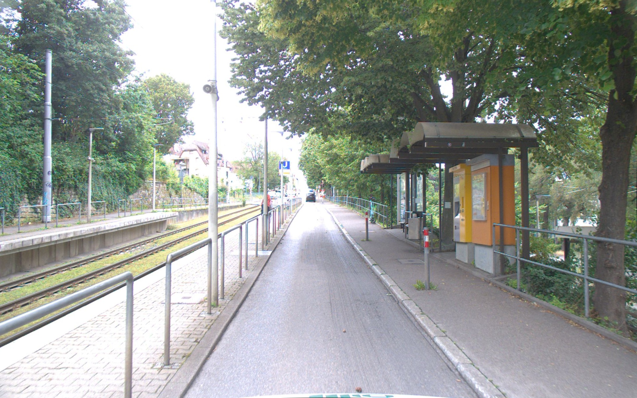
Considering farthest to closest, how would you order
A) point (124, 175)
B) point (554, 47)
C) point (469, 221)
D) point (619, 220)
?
point (124, 175)
point (469, 221)
point (554, 47)
point (619, 220)

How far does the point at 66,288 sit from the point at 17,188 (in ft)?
34.9

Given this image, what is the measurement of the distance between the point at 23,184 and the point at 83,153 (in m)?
6.56

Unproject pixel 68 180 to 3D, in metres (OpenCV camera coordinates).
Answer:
(-13.04, -0.76, 27.39)

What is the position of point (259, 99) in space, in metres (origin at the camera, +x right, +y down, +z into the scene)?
(-1.73, -2.48, 14.41)

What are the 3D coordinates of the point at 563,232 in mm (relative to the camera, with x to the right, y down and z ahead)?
(3070, 443, 6845)

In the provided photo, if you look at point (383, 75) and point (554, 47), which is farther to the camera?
point (383, 75)

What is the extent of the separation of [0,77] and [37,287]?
37.2 feet

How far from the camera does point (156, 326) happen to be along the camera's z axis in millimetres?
6028

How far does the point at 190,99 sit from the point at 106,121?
36532 millimetres

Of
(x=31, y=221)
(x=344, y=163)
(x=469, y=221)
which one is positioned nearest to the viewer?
(x=469, y=221)

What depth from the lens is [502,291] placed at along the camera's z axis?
8.14 meters

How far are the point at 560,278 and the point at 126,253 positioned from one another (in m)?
19.6

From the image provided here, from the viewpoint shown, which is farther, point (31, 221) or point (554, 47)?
point (31, 221)

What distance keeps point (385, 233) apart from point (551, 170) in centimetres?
626

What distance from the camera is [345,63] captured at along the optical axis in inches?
337

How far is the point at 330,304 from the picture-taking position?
7.54m

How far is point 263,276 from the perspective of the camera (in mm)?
10100

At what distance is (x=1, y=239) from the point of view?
1774cm

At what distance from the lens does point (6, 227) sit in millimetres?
21821

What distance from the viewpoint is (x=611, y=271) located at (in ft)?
22.6

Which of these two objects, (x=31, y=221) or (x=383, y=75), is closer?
(x=383, y=75)

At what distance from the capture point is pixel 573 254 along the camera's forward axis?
29.7 feet
